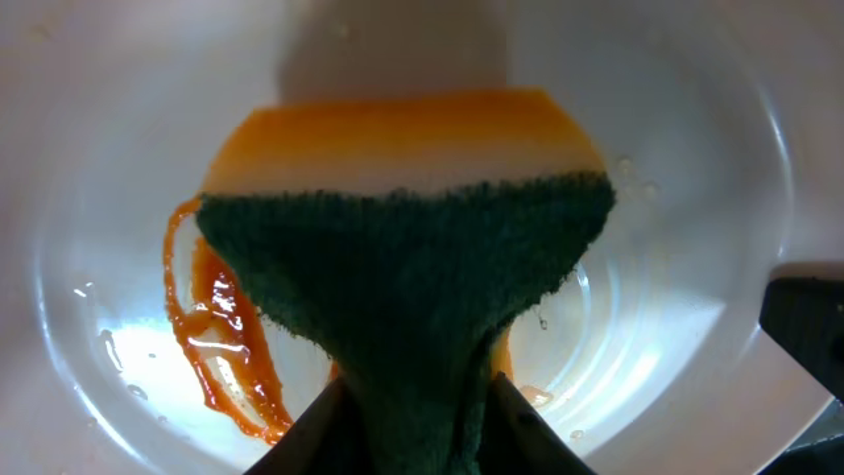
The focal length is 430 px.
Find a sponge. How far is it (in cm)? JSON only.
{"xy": [400, 215], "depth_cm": 6.5}
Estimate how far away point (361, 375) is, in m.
0.08
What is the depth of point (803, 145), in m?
0.09
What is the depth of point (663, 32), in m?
0.08
